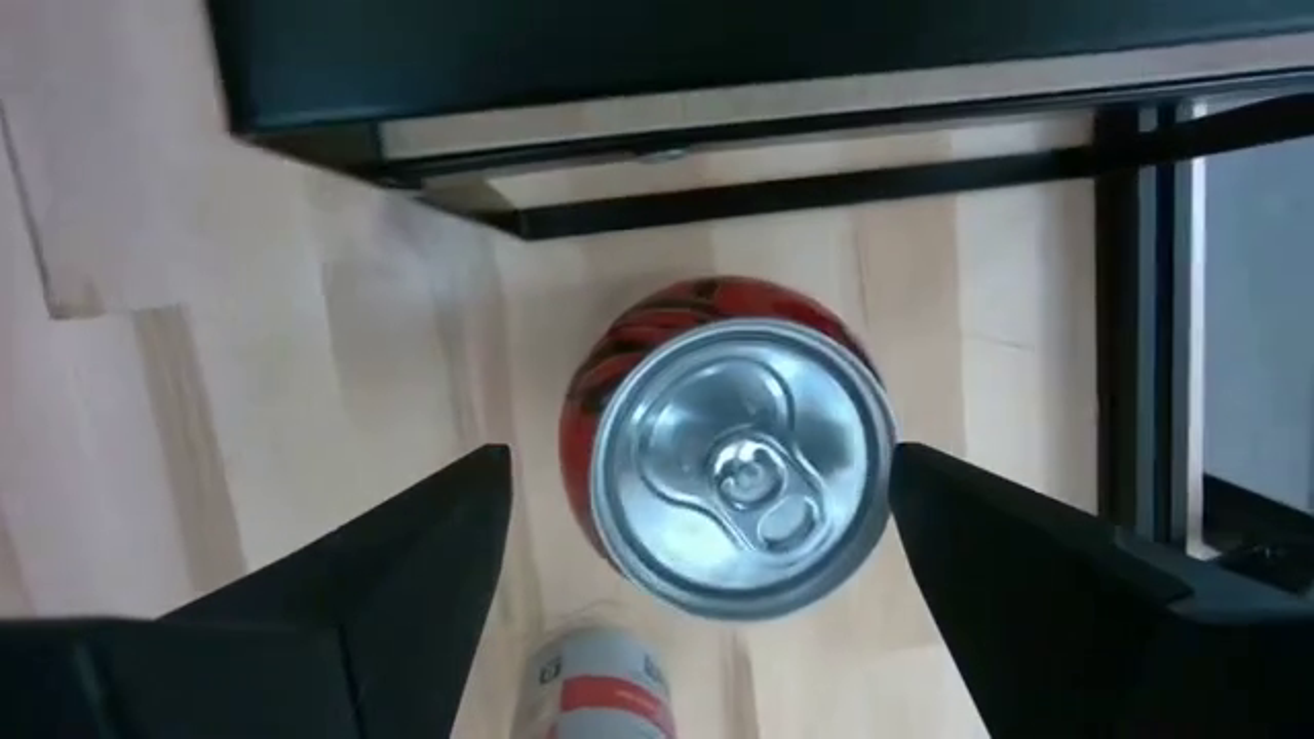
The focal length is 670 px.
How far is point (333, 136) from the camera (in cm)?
5.3
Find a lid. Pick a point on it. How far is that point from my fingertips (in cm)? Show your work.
Where the fingertips would meet: at (718, 479), depth ≈ 10.9 cm
Lid: at (746, 432), depth ≈ 11.5 cm
Ahead = object depth − fingertip depth = 11.5 − 10.9 = 0.6 cm
Right of the fingertips ≈ 0.5 cm
Down from the fingertips ≈ -0.7 cm
Straight-line distance = √(ahead² + right² + down²) = √(0.6² + 0.5² + (-0.7)²) = 1.0 cm
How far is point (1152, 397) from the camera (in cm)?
23.6
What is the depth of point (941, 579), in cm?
9.3
